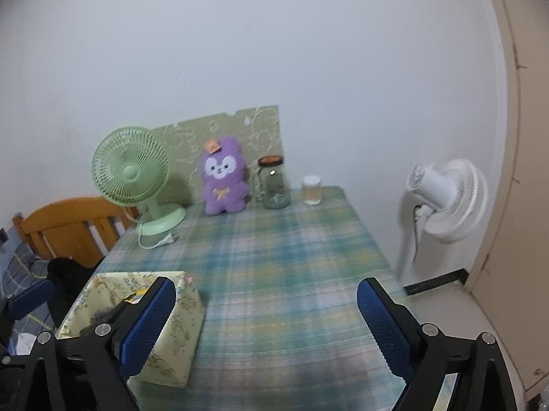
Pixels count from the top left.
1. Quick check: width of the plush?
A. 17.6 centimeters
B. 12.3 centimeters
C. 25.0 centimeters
B
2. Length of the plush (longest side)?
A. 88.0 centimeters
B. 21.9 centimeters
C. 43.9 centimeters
B
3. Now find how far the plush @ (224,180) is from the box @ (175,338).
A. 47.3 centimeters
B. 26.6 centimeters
A
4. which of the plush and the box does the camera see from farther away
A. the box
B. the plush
B
